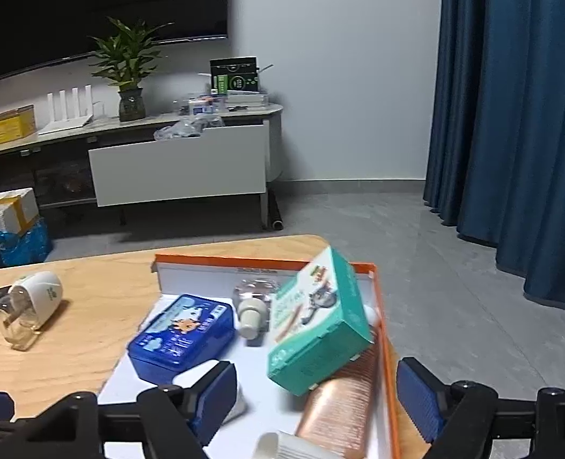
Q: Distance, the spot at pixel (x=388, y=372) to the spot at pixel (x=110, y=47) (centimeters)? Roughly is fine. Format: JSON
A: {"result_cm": 150}
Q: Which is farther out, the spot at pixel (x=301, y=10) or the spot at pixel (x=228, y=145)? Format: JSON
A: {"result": "spot at pixel (x=301, y=10)"}
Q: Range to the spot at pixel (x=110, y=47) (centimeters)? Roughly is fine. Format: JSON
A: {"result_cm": 130}
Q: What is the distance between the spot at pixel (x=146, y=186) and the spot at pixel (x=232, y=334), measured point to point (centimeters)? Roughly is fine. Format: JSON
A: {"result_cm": 108}
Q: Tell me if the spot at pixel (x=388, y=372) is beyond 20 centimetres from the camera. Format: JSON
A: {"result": true}
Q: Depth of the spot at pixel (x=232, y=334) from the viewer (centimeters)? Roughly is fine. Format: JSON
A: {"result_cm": 35}
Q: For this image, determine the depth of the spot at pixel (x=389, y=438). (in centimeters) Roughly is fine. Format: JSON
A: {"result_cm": 21}
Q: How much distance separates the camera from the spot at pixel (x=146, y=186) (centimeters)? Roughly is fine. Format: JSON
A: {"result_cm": 131}
